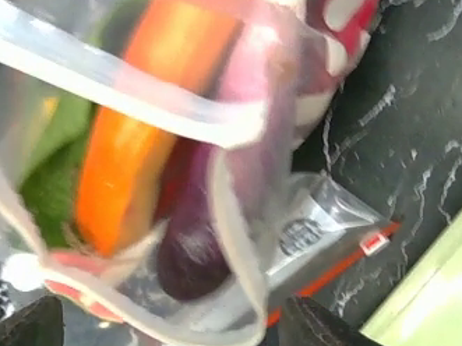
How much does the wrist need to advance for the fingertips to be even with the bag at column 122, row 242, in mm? 75 mm
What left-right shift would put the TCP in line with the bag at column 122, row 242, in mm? Left: 26 mm
